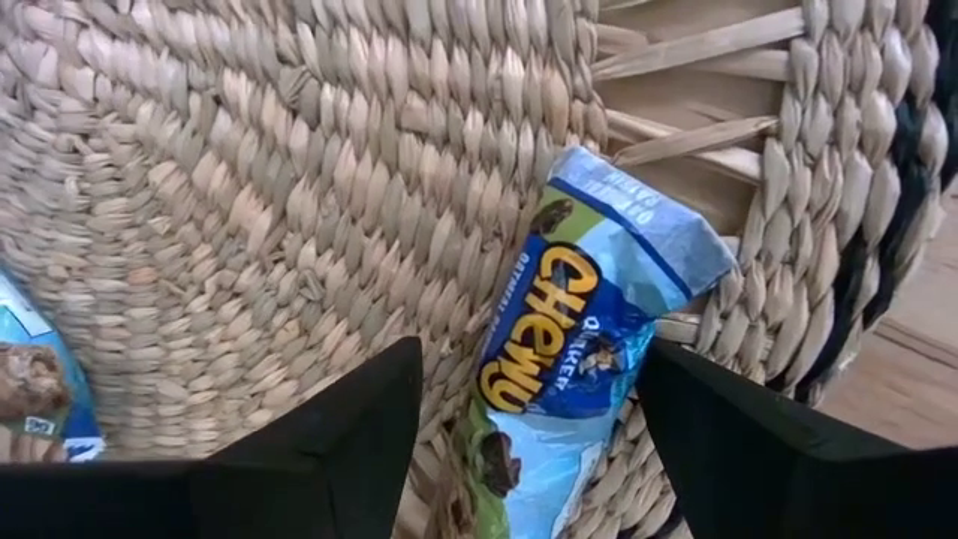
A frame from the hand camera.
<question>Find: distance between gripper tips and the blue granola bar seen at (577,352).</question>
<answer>2 cm</answer>
